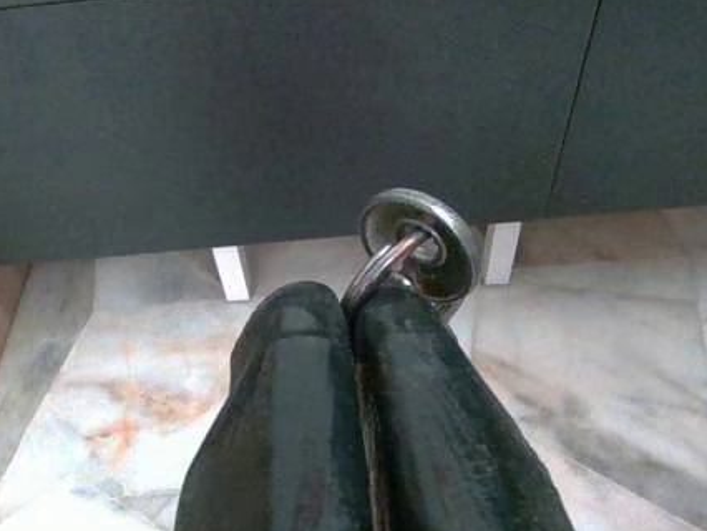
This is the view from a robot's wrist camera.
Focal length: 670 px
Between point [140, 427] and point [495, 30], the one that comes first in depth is point [495, 30].
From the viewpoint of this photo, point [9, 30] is 23.5 inches away.
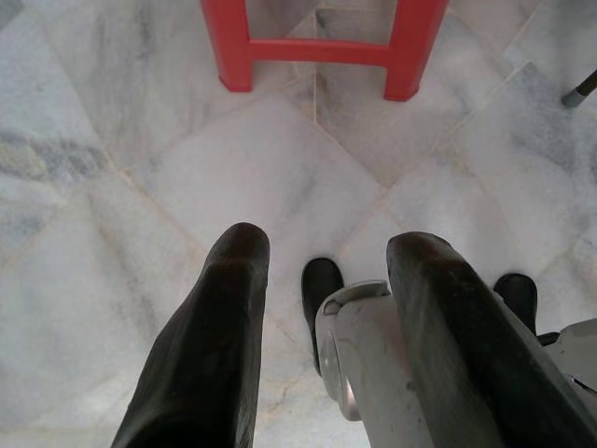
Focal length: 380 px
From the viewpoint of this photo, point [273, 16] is 26.8 inches away.
